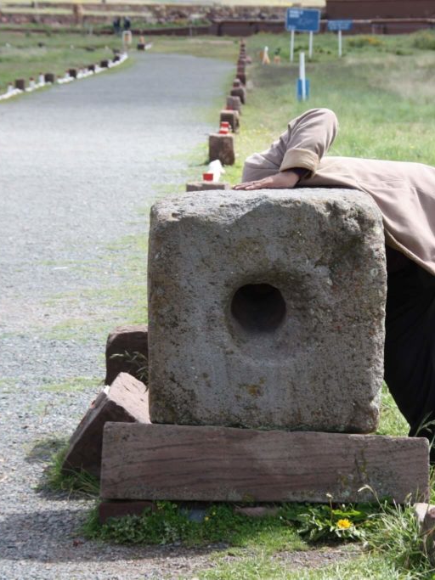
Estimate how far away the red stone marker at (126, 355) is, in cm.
509.8
